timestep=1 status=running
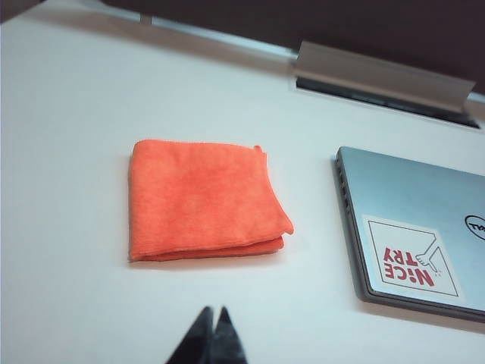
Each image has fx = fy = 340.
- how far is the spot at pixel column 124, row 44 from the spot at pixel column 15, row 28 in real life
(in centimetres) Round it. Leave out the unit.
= 18
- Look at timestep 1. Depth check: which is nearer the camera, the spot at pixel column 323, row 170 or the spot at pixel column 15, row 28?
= spot at pixel column 323, row 170
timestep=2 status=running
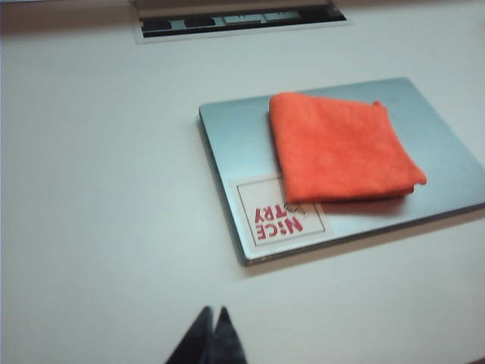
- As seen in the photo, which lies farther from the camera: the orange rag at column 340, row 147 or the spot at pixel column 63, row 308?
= orange rag at column 340, row 147
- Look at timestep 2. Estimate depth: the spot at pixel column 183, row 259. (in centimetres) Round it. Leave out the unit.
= 35
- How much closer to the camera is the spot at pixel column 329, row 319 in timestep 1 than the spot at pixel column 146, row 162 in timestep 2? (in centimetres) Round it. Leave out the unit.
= 11
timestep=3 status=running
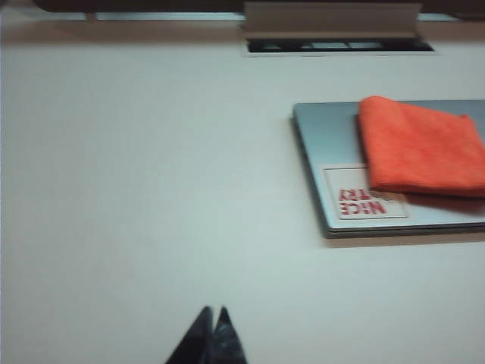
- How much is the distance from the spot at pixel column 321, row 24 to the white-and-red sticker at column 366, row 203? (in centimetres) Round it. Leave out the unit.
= 49
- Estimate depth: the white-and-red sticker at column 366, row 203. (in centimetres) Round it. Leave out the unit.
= 39
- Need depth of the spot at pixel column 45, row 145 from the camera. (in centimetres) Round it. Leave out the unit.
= 46
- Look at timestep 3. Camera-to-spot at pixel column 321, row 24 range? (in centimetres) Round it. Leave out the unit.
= 72
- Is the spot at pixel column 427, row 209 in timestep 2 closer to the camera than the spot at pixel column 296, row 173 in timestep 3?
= yes
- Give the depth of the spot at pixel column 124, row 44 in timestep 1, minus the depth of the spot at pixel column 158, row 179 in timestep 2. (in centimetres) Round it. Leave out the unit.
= 22
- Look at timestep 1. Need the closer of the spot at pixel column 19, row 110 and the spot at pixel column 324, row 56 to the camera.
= spot at pixel column 19, row 110
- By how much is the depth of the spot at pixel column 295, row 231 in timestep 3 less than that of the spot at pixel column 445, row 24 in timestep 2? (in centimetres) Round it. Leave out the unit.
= 30
